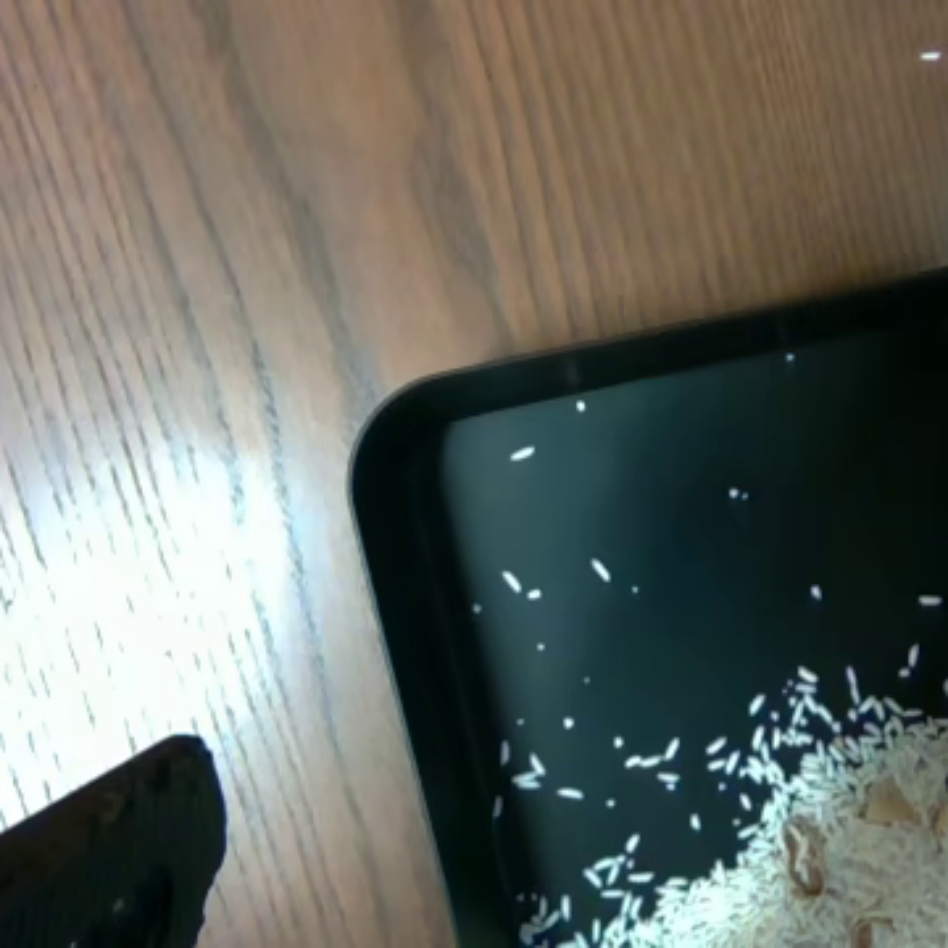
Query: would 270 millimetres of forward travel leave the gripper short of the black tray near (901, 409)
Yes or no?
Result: no
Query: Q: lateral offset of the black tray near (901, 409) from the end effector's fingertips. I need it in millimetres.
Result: The side offset from the fingertips to the black tray near (901, 409) works out to 91 millimetres to the right.
